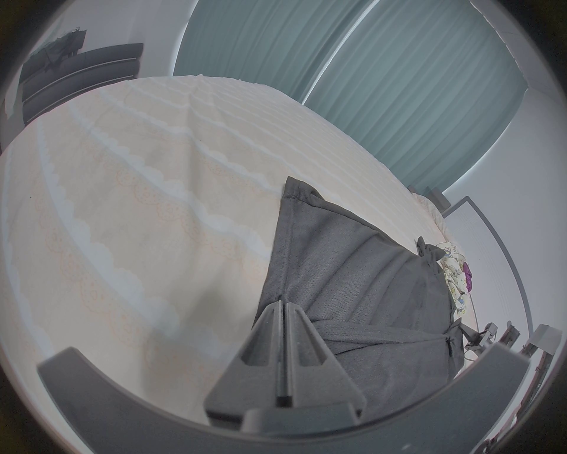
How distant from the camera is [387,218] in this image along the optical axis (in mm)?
318

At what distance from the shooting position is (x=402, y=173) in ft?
4.27

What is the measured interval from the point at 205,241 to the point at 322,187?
7.62 inches

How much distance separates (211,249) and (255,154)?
158mm

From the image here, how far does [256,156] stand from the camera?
0.20 meters

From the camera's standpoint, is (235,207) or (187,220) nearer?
(187,220)

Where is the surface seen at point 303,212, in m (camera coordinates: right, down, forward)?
(0.023, -0.016, 0.171)

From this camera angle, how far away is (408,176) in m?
1.30

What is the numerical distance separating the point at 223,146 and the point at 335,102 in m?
1.41

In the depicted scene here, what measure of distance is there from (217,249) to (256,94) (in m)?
0.67

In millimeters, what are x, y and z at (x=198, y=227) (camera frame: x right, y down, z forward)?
(-64, 0, 109)

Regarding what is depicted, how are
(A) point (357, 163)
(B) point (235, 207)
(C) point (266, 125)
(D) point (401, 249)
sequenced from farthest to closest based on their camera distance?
1. (A) point (357, 163)
2. (C) point (266, 125)
3. (D) point (401, 249)
4. (B) point (235, 207)

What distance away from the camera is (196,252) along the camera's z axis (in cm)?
9.7

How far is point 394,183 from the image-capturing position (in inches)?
30.38

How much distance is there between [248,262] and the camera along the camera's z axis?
11.2 centimetres

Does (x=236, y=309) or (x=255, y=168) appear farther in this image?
(x=255, y=168)

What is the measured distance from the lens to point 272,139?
0.862 feet

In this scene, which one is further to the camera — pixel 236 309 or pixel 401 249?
pixel 401 249

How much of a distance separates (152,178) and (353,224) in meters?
0.24

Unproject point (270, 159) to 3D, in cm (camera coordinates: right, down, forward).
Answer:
(-1.8, -9.9, 21.5)

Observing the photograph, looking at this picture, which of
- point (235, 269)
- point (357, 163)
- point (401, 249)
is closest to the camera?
point (235, 269)

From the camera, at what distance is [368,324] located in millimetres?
119

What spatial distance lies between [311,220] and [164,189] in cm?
14.8
